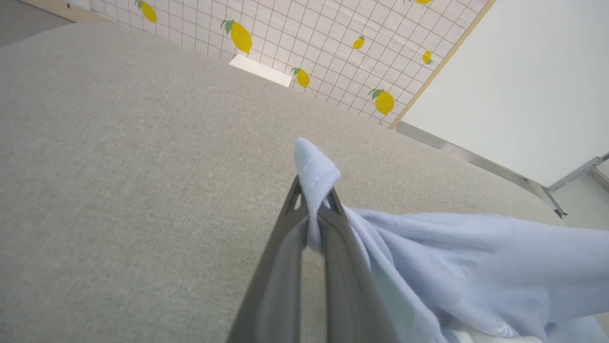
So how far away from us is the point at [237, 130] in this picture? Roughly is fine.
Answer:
0.28 m
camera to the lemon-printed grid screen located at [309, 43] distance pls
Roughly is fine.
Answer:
0.81 m
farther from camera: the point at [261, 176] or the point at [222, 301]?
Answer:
The point at [261, 176]
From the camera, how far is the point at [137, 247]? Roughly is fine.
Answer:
0.17 m
